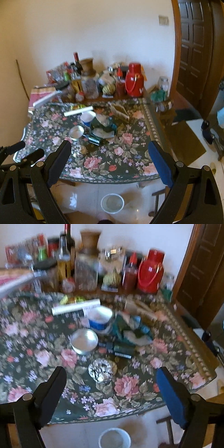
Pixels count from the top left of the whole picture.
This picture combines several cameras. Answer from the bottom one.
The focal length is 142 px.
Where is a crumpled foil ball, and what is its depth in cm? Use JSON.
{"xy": [100, 369], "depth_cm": 29.7}
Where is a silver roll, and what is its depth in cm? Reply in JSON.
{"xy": [76, 307], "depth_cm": 42.5}
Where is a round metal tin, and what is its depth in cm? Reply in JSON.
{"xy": [84, 341], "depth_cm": 37.4}
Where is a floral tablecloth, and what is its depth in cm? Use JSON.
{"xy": [18, 349], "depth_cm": 33.1}
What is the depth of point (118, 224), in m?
0.603
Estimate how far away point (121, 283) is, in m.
0.601
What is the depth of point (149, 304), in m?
0.539
